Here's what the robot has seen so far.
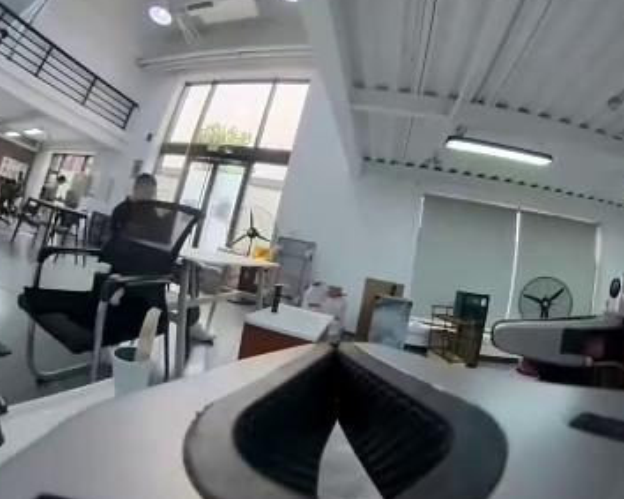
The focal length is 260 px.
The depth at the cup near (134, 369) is 0.44 metres.
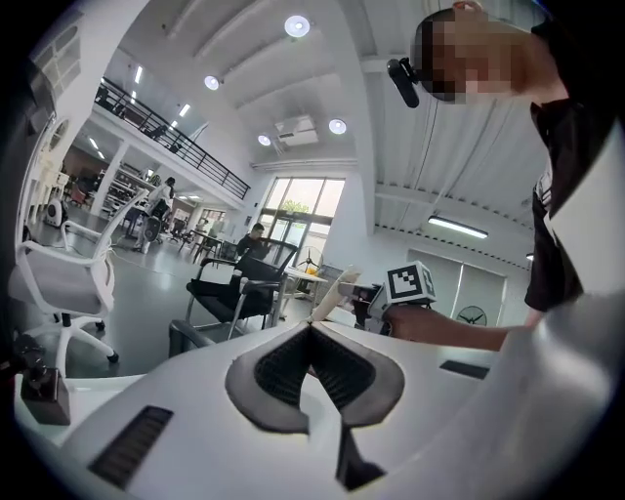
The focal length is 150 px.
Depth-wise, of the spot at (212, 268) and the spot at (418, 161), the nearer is the spot at (418, 161).
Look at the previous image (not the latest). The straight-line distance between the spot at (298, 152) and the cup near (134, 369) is 4.33 metres.
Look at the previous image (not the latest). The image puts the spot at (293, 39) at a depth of 4.04 metres.
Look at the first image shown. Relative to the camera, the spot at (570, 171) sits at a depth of 2.64 metres.
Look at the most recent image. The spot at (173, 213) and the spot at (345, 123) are 6.85 metres apart.
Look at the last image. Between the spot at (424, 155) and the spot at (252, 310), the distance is 2.41 metres.
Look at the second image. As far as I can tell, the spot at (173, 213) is 4.56 metres from the camera.
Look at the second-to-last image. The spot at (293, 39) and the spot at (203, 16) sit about 2.06 metres from each other.
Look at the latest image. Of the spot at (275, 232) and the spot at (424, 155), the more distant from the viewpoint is the spot at (275, 232).
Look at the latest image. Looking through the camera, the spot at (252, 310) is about 0.90 metres away.
